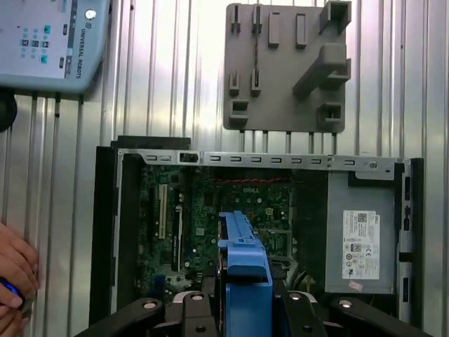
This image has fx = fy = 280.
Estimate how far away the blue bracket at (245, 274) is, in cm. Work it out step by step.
Real span ≈ 2.0 cm
Endpoints: (227, 276), (269, 272)
Span in the image = √((269 − 227)² + (276 − 272)²) = 42 px
Distance from the camera = focal length × real span ÷ span in the image = 280 × 2.0 ÷ 42 = 13.3 cm
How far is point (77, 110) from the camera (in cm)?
47.7
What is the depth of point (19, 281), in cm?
42.2
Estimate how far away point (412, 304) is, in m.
0.30
